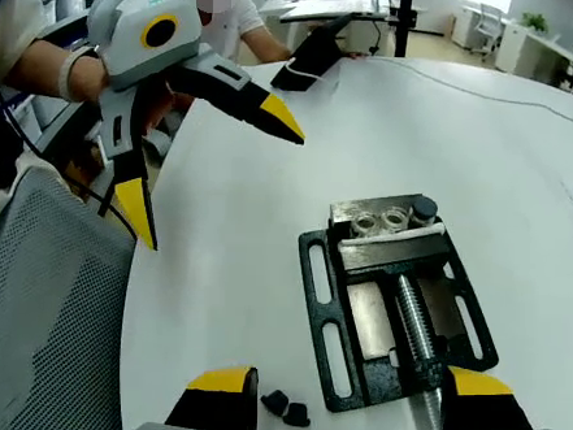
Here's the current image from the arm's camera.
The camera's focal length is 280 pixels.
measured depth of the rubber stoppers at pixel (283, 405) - 15.3 cm
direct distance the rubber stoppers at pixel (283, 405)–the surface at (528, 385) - 19.7 cm
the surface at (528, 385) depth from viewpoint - 12.3 cm
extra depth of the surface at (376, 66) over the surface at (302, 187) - 22.3 cm
